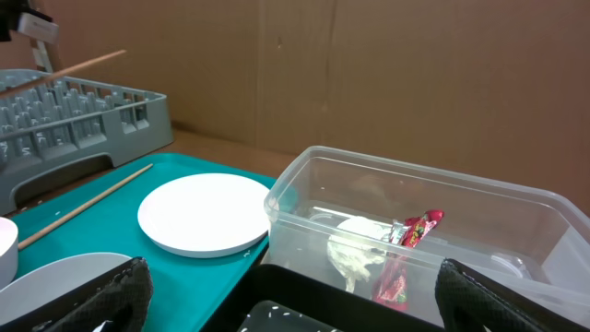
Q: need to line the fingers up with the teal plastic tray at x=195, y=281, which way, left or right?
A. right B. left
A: B. left
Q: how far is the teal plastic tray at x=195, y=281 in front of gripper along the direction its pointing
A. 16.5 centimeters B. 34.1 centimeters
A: A. 16.5 centimeters
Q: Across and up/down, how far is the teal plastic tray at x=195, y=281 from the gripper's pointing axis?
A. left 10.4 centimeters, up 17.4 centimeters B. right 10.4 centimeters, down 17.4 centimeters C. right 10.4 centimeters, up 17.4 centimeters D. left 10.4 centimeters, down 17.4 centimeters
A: D. left 10.4 centimeters, down 17.4 centimeters
